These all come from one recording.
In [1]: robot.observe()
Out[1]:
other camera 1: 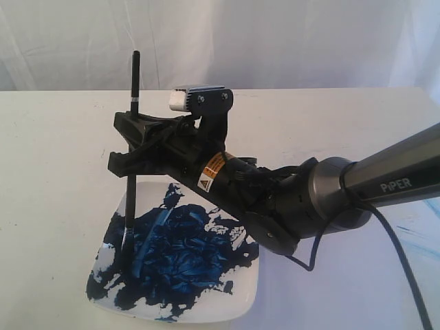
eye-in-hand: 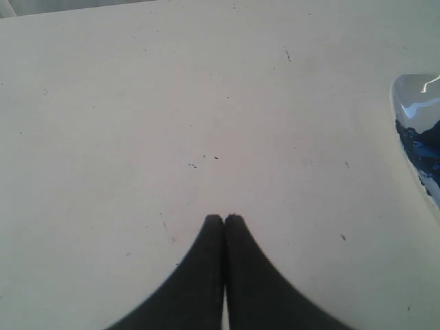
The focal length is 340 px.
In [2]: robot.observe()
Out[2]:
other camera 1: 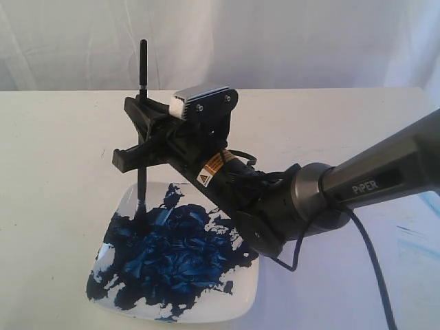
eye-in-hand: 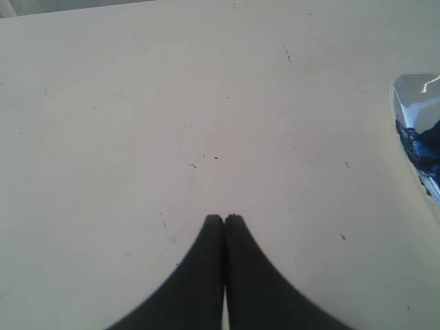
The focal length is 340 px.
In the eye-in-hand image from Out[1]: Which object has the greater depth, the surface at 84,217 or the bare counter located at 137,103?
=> bare counter located at 137,103
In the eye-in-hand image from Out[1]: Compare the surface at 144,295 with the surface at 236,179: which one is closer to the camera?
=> surface at 144,295
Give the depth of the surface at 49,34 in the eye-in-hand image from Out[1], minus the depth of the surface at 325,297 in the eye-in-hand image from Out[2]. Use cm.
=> 29.9
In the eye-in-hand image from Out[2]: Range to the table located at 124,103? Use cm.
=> 38.6
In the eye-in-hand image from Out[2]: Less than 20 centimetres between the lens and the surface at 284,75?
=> No.
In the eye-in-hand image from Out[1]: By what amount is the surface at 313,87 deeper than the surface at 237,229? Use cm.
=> 27.6
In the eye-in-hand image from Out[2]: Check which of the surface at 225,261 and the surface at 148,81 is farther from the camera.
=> surface at 148,81
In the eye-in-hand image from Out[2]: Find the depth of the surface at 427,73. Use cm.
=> 35.2
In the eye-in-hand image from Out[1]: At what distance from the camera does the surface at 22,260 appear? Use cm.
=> 25.0
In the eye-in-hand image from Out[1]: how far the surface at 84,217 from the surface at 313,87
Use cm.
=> 26.9
